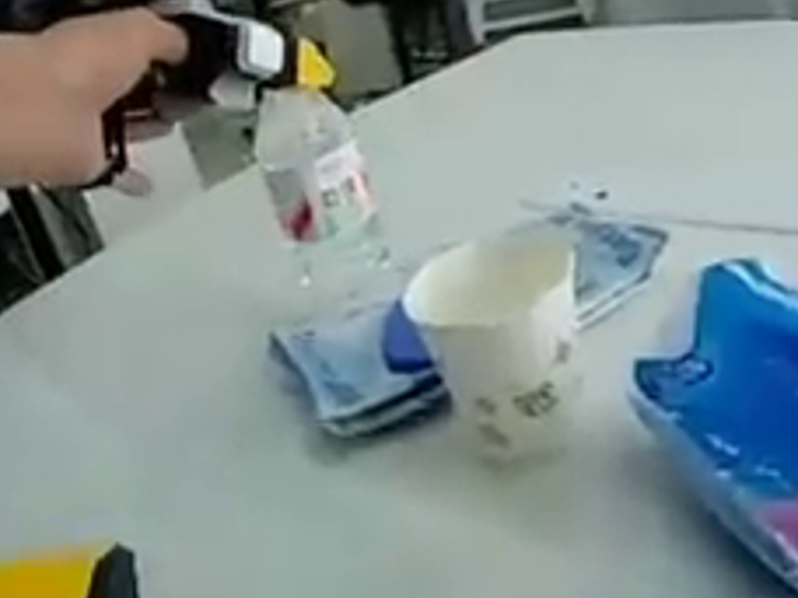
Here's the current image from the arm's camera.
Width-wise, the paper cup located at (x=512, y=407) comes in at 2.3 in.
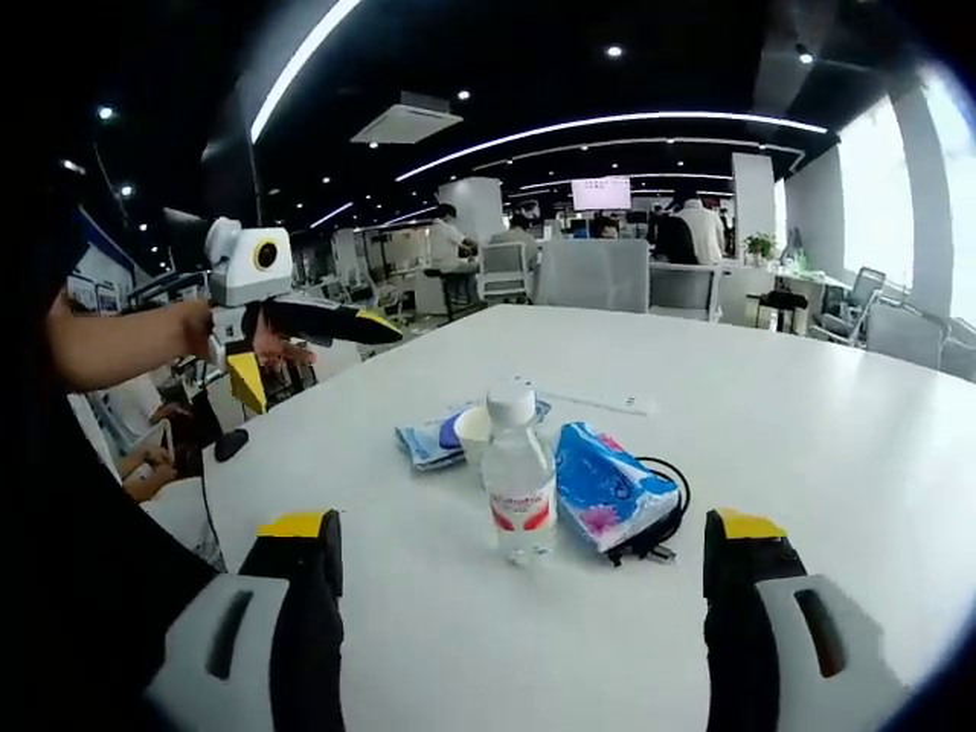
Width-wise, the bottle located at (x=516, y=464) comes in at 2.1 in.
